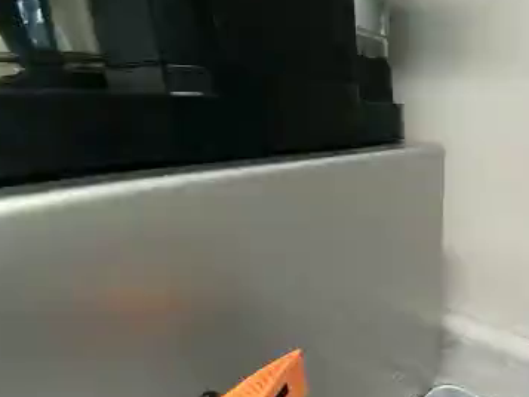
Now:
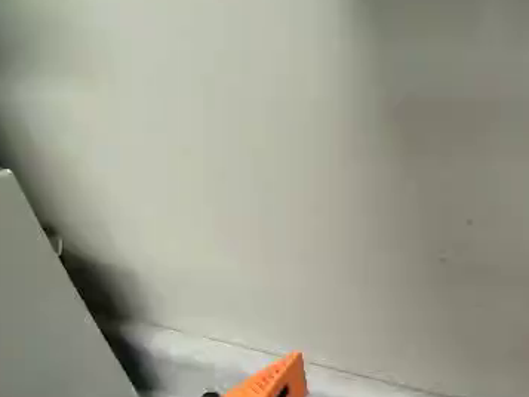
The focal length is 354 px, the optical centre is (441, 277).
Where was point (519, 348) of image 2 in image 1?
out of view
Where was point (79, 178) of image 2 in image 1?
[446, 168]
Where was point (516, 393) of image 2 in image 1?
out of view
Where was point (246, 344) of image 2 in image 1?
out of view
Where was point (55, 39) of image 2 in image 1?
[491, 42]
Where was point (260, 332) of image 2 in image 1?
out of view
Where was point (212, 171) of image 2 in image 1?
out of view
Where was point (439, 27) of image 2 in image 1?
out of view
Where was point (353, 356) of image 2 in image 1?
out of view
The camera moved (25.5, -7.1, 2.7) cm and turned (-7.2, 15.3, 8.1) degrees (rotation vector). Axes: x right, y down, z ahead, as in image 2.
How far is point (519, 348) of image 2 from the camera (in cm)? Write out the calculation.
Same point in image 1: out of view, so can't triangulate
Depth by eye: about 32.7 cm
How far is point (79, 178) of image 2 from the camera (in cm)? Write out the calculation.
Same point in image 1: (446, 168)
Lens distortion: too large to triangulate
Depth by eye: about 36.5 cm
